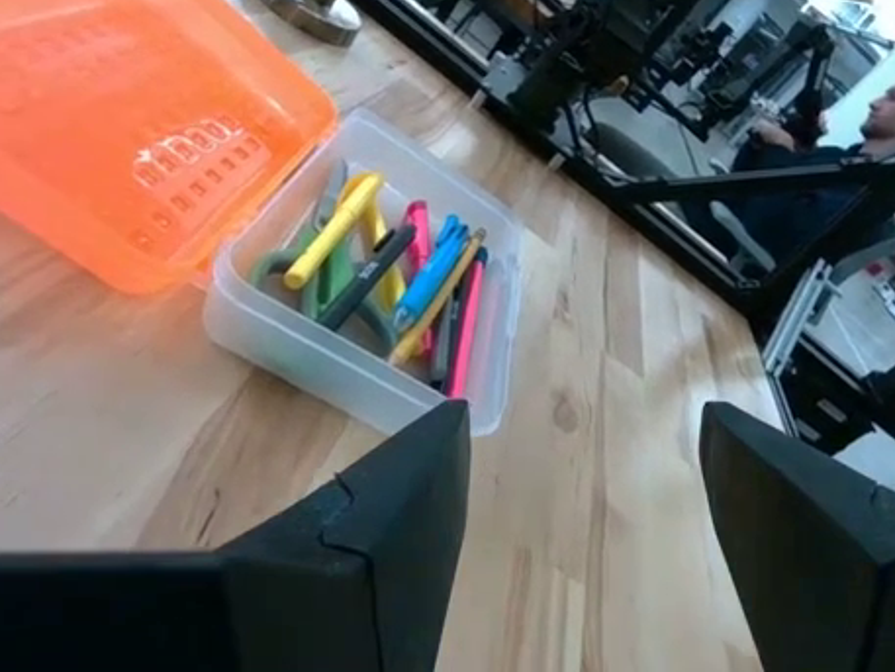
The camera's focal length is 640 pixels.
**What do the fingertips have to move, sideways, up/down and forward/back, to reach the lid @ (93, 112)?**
left by 21.0 centimetres, up by 4.9 centimetres and forward by 20.0 centimetres

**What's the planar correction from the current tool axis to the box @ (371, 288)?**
left by 9.0 centimetres and down by 3.2 centimetres

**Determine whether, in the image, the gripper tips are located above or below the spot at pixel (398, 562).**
above

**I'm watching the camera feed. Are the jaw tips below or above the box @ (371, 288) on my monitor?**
below

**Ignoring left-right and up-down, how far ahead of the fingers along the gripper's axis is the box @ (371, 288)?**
19.5 centimetres

